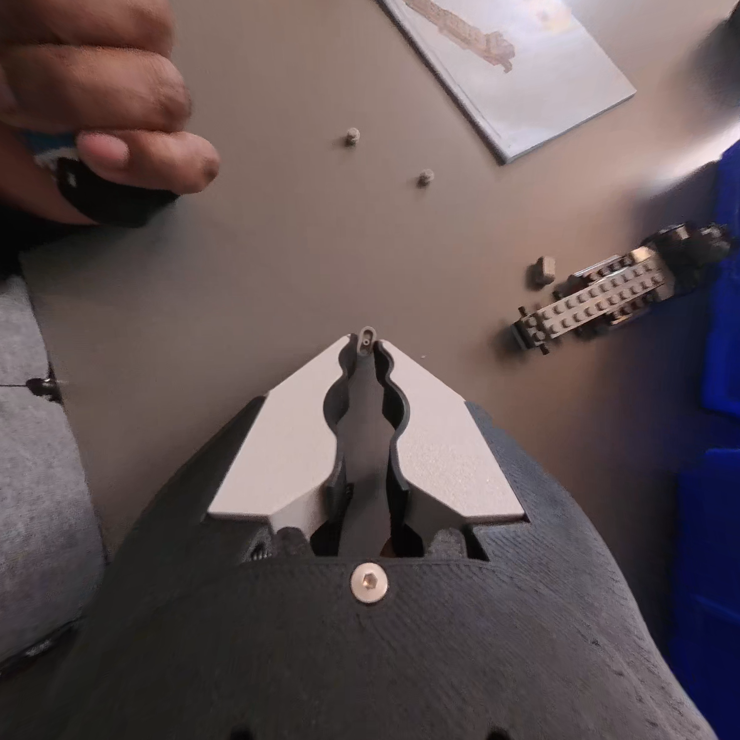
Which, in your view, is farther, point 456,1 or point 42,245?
point 456,1

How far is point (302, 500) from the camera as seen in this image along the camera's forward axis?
0.219ft

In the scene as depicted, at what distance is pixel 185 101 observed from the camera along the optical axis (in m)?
0.114

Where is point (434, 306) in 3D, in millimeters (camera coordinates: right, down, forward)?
(35, -35, 170)

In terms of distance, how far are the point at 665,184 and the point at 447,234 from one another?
16.2cm

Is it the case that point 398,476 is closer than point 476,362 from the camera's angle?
Yes

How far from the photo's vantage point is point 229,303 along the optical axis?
0.509ft

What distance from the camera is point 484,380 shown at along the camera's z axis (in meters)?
0.165

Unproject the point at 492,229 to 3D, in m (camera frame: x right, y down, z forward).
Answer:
(0.073, -0.083, 0.184)

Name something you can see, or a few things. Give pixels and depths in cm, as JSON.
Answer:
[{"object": "grey table", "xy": [280, 260], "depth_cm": 16.3}, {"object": "blue bin", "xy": [720, 360], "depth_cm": 15.9}]

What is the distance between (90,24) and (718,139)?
14.26 inches

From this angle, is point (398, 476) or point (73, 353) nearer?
point (398, 476)

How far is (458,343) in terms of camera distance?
0.167m

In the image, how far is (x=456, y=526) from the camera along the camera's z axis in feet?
0.210

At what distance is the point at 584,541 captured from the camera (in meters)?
0.061

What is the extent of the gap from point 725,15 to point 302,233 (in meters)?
0.394

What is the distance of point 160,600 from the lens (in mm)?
51

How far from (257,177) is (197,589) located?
188 mm
